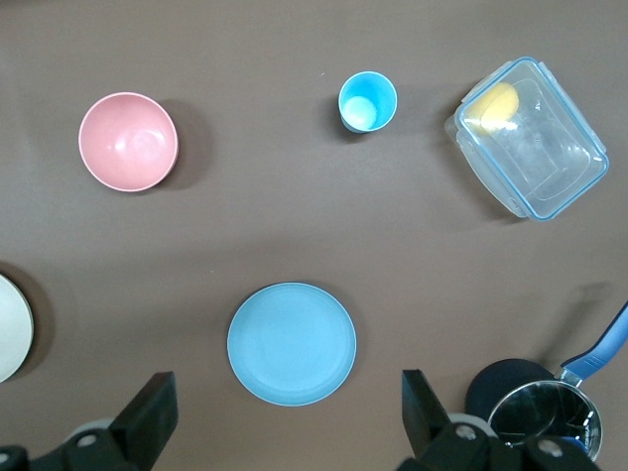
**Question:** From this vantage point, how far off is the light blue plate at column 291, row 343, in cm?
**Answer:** around 61.0 cm

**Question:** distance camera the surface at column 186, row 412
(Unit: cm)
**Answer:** around 62.4 cm

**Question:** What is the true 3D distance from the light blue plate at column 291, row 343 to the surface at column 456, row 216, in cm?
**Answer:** around 32.8 cm

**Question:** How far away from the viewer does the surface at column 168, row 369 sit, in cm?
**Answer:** around 61.6 cm

